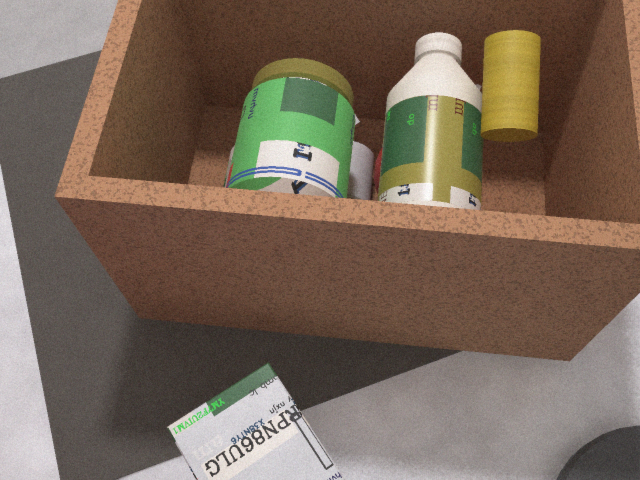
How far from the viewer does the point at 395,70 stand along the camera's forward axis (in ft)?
1.682

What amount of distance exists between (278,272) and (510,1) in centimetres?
22.7

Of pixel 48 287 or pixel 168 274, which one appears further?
pixel 48 287

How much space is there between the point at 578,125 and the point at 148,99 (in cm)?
27.7

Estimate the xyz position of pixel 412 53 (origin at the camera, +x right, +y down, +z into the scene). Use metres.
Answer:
(0.065, -0.132, 0.495)

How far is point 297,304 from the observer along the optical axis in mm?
439

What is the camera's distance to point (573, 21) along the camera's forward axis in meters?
0.452

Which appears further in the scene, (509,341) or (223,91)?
(223,91)

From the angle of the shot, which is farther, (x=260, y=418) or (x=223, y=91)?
(x=223, y=91)

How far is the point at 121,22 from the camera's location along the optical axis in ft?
1.299

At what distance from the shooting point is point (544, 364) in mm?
479

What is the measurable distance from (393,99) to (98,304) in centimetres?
25.3

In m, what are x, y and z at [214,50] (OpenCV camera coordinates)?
(-0.078, -0.139, 0.515)

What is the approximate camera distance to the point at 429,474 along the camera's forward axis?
0.447 meters

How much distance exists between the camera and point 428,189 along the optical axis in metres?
0.388

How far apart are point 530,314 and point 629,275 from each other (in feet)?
0.237

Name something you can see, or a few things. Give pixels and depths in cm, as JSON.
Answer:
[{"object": "cylinder", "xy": [510, 86], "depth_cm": 39.8}, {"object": "jar", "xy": [295, 131], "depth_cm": 39.3}]

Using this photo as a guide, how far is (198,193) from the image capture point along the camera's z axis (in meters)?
0.345
